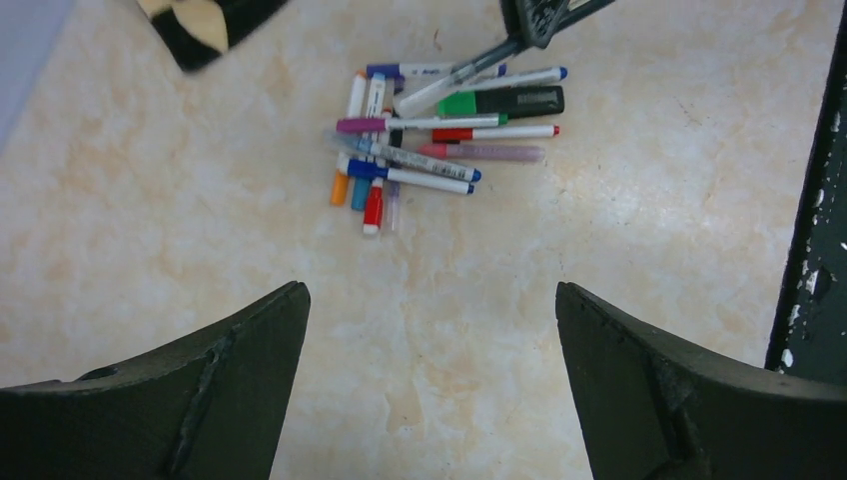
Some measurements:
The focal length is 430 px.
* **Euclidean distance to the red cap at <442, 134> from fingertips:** 235 millimeters
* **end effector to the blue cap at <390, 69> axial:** 277 millimeters
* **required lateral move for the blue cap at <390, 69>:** left
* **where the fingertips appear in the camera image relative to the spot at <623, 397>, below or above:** above
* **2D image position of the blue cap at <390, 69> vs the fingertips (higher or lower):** higher
